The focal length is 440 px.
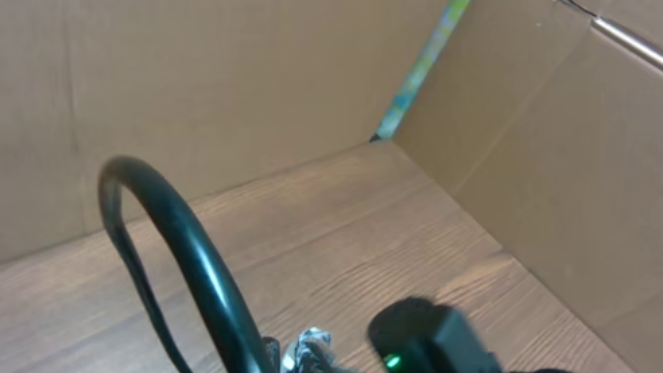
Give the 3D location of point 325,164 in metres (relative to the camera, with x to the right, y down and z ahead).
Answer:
(-0.015, -0.047, 0.977)

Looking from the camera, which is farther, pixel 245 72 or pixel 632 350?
pixel 632 350

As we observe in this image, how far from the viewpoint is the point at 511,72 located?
2.883ft

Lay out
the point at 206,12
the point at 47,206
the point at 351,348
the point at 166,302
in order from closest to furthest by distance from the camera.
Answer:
1. the point at 206,12
2. the point at 47,206
3. the point at 166,302
4. the point at 351,348

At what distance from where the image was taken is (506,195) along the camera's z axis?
95.4 cm

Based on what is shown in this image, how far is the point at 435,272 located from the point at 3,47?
2.491 ft

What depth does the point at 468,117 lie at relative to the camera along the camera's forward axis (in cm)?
96.7

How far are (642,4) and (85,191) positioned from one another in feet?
2.883

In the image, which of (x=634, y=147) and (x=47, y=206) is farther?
(x=634, y=147)

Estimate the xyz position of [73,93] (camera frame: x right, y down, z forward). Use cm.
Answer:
(-30.2, -10.9, 49.2)

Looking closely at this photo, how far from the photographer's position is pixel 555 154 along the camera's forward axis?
0.862 metres

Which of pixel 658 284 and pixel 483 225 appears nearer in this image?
pixel 658 284

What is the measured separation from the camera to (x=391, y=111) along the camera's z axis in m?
1.058

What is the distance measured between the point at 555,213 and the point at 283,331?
586 mm

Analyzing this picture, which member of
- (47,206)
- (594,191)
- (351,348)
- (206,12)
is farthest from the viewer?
(594,191)

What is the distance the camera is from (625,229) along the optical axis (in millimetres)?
810

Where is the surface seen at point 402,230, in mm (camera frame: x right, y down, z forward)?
(144, 92, 914)

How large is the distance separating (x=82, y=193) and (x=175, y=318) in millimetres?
226

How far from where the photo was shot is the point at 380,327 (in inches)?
13.03

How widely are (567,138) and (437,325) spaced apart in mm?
668

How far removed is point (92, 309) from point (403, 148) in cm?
78.5

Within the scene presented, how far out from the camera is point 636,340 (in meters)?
0.849

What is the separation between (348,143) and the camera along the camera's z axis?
1.022 metres
